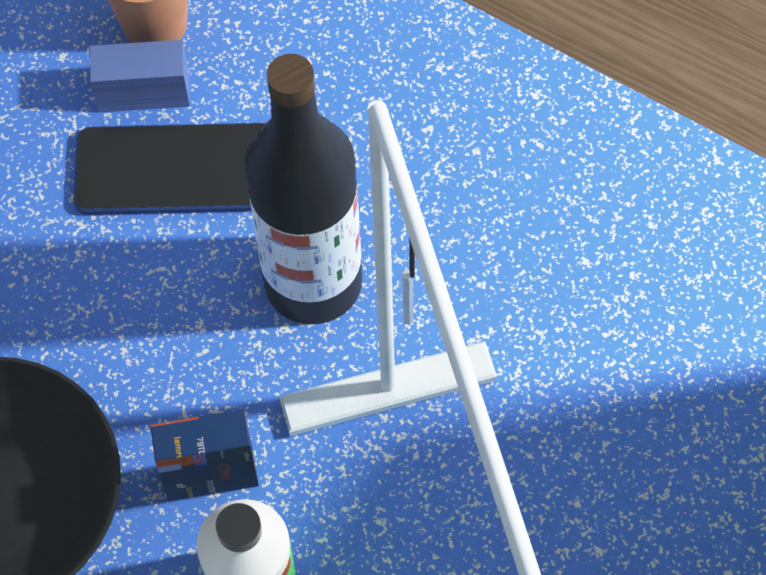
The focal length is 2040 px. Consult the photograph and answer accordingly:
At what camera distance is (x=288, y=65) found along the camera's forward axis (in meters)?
1.299

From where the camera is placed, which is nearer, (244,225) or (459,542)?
(459,542)

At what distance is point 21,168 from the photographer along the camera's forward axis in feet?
5.296

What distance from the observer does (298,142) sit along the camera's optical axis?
1344mm

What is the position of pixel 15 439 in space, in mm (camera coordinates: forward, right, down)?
(1509, -272, 113)

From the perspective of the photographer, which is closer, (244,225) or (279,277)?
(279,277)

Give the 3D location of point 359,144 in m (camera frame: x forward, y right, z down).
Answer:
(1.618, -0.019, -0.114)

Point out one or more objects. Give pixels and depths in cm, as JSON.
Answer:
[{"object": "bottle", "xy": [244, 541], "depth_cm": 134.4}]

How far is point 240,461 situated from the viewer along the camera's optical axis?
4.742 feet

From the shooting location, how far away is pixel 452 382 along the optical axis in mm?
1516

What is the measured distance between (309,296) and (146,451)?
167 millimetres

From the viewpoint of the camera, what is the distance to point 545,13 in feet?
8.603

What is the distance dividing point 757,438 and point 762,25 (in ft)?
3.966

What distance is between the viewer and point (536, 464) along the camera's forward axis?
149.9 cm

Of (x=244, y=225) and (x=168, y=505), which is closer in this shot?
(x=168, y=505)

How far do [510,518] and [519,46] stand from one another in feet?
2.269

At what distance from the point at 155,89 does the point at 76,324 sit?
0.200 metres

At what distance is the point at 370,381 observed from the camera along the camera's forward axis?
1517 millimetres
